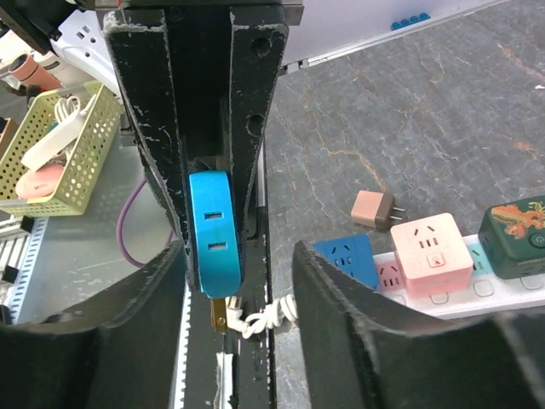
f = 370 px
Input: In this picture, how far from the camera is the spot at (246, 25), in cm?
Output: It's 13.1 cm away.
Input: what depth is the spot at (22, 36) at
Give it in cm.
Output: I'd say 40.4 cm.
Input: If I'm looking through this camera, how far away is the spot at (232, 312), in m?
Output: Roughly 0.474 m.
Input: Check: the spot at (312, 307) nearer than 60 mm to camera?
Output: no
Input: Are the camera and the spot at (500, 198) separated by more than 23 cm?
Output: yes
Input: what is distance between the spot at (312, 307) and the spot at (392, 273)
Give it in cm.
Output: Around 34.2 cm, point to point.
